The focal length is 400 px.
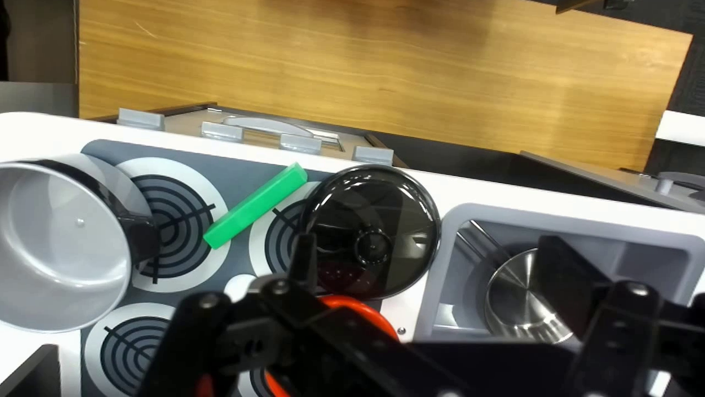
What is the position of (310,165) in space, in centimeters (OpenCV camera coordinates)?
(-3.4, -2.9, 33.2)

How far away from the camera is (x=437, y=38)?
0.81 meters

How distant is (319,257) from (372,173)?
0.274 ft

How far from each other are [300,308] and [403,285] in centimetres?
25.9

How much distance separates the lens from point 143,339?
0.37 metres

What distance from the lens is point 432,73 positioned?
82.5 cm

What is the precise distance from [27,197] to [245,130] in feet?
0.60

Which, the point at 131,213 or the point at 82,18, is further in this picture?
the point at 82,18

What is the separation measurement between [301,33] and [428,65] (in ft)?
0.86

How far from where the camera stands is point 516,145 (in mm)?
879

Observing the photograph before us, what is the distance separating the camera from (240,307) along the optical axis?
0.11 meters

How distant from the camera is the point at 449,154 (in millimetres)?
861

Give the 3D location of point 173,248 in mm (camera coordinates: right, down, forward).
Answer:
(-153, 41, 346)

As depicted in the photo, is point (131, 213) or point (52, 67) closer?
point (131, 213)

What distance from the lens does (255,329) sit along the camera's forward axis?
0.11 meters

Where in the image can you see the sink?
(550, 218)

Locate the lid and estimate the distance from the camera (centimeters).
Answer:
[372, 220], 33.7 centimeters

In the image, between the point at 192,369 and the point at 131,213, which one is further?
the point at 131,213

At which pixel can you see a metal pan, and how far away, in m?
[513, 293], 0.442 m

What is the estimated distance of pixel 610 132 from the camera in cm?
88.6
